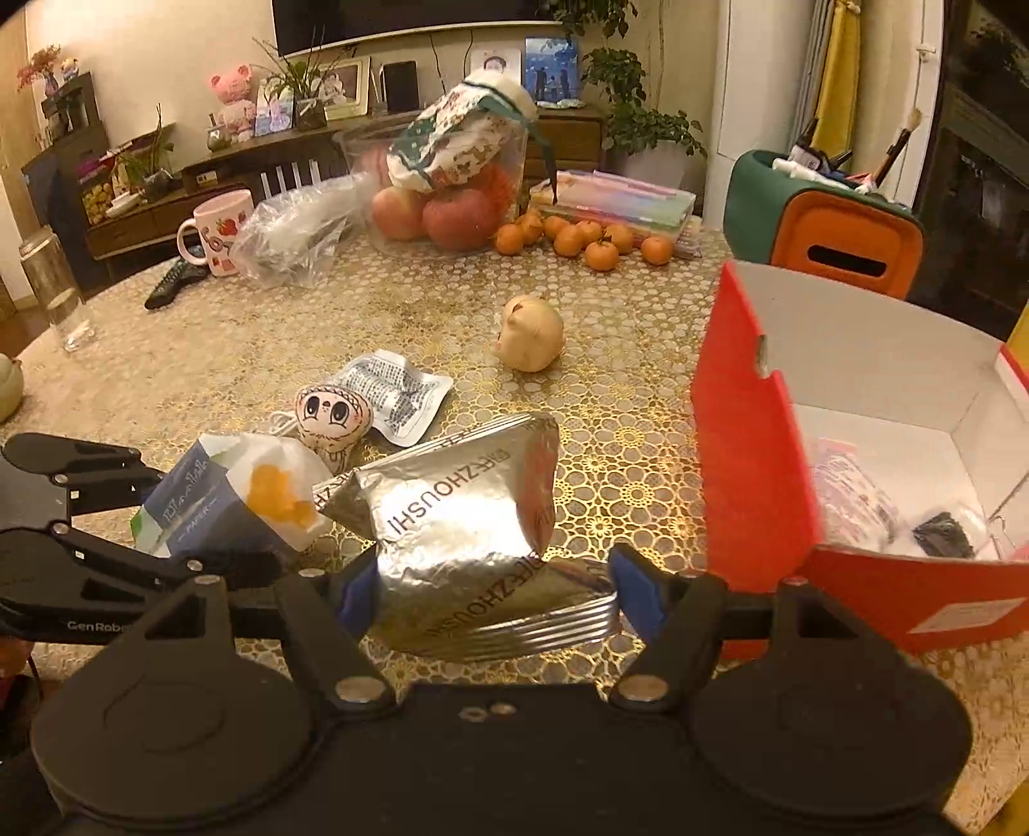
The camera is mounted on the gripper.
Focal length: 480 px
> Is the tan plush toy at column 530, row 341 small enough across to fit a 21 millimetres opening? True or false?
false
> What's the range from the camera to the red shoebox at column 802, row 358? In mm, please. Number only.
295
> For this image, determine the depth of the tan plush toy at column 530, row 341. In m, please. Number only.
0.325
